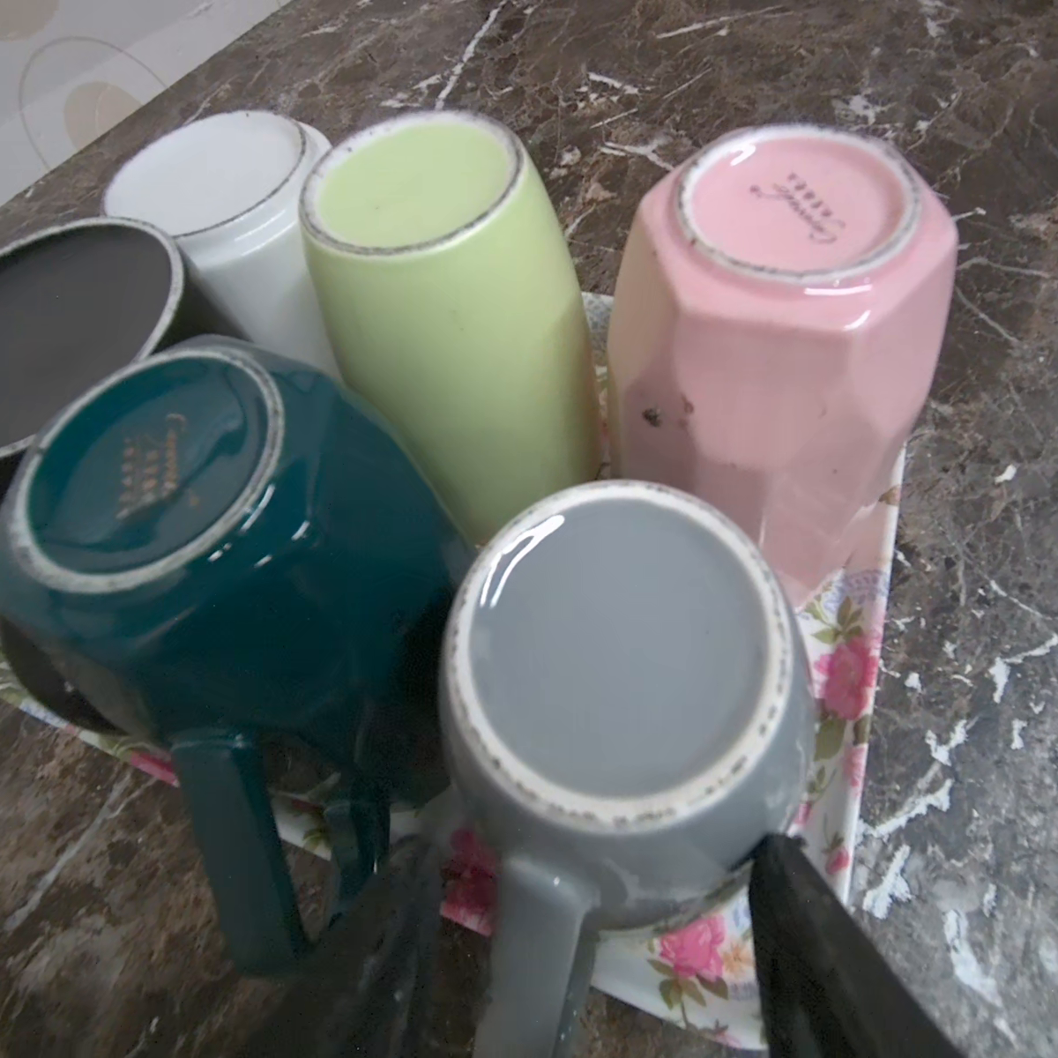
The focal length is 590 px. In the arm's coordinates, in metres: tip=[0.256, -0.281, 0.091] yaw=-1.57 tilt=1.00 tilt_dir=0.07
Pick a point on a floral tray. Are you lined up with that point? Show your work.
Floral tray: pixel (681, 975)
Spot straight below the gripper: (595, 862)
Gap right in the picture ≈ 0.013 m
Gap up in the picture ≈ -0.020 m
Picture right, in the arm's axes = (cos(yaw), sin(yaw)) = (cos(-1.57), sin(-1.57)) = (0.001, -1.000)
Picture up, in the arm's axes = (-sin(yaw), cos(yaw)) = (1.000, 0.001)
Move = gap right · picture right + gap up · picture up = 0.013 · (0.001, -1.000) + (-0.020) · (1.000, 0.001) = (-0.020, -0.013) m
Goal = tip + move = (0.256, -0.281) + (-0.020, -0.013) = (0.236, -0.294) m
Length of the move = √((-0.020)² + (-0.013)²) = 0.024 m
Lined up (within 0.02 m)? 0.024 ≥ 0.02, so no
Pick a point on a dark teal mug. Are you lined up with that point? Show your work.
Dark teal mug: pixel (227, 548)
Spot straight below the gripper: (595, 862)
Gap right in the picture ≈ -0.054 m
Gap up in the picture ≈ 0.040 m
Picture right, in the arm's axes = (cos(yaw), sin(yaw)) = (cos(-1.57), sin(-1.57)) = (0.001, -1.000)
Picture up, in the arm's axes = (-sin(yaw), cos(yaw)) = (1.000, 0.001)
Move = gap right · picture right + gap up · picture up = -0.054 · (0.001, -1.000) + 0.040 · (1.000, 0.001) = (0.040, 0.054) m
Goal = tip + move = (0.256, -0.281) + (0.040, 0.054) = (0.296, -0.227) m
Length of the move = √(0.040² + 0.054²) = 0.067 m
Lined up (within 0.02 m)? 0.067 ≥ 0.02, so no
